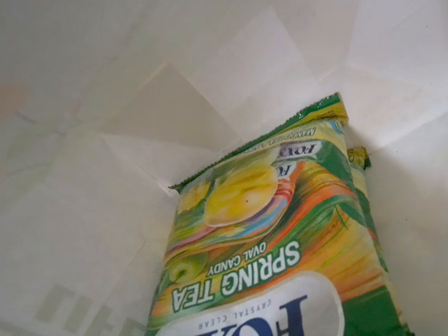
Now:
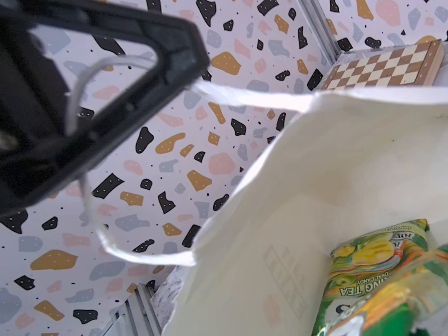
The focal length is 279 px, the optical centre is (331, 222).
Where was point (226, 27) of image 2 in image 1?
out of view
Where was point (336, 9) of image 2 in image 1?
out of view
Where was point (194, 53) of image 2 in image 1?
moved
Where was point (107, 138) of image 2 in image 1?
moved
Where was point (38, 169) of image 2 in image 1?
moved
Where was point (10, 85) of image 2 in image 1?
moved
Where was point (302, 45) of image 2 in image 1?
out of view
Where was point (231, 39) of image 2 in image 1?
out of view
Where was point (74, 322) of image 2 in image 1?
out of view
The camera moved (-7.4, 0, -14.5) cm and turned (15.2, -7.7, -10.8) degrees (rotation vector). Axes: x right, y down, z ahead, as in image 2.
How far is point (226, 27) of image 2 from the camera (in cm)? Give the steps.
In image 1: out of view, so can't triangulate
Estimated depth ≈ 59.4 cm
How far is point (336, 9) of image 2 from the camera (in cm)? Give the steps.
In image 1: out of view, so can't triangulate
Estimated depth ≈ 65.7 cm
